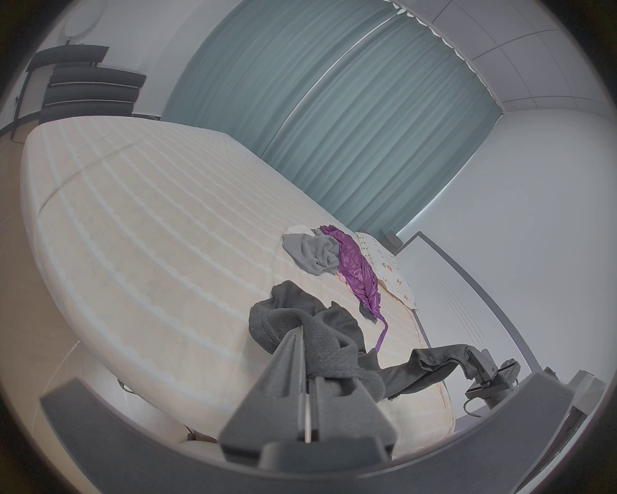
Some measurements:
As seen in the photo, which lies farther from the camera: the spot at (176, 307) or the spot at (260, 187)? The spot at (260, 187) is the farther one.
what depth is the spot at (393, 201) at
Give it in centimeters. The depth is 164.8 cm.
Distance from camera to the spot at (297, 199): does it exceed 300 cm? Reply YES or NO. NO
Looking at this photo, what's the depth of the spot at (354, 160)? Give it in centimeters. I'd estimate 151.0 cm.
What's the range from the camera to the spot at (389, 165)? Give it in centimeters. 147.9 cm from the camera.
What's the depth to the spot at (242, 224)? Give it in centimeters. Somewhere near 49.2 cm.
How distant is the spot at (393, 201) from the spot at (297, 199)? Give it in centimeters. Around 115.3 cm.
